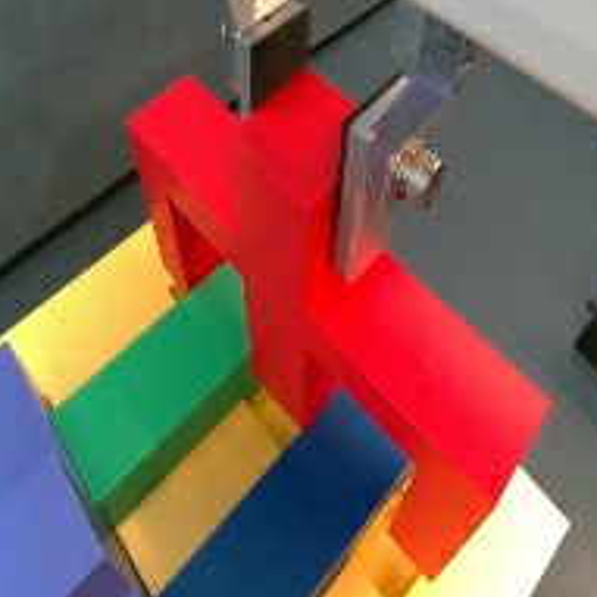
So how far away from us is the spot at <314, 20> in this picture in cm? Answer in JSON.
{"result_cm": 42.5}
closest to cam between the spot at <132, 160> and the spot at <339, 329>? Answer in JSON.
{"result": "spot at <339, 329>"}
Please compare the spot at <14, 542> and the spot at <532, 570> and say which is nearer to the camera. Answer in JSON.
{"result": "spot at <14, 542>"}
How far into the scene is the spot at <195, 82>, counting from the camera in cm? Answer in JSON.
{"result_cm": 20.5}
